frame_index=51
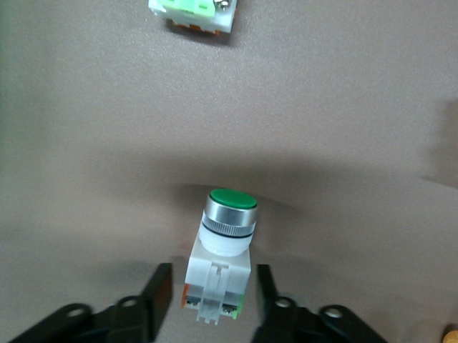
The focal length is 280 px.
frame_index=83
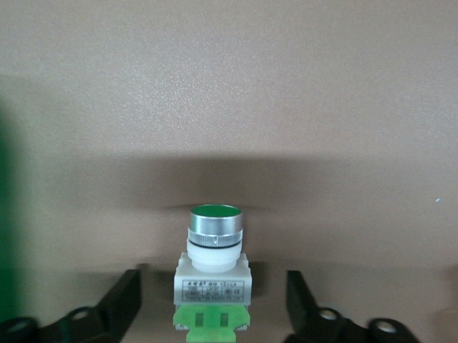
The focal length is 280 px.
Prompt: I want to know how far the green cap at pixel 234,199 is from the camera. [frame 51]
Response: 0.144 metres

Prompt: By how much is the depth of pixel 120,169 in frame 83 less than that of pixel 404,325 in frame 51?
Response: 0.030 metres

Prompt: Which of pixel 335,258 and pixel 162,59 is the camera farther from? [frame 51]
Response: Pixel 335,258

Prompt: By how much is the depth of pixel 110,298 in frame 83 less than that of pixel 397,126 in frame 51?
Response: 0.029 metres

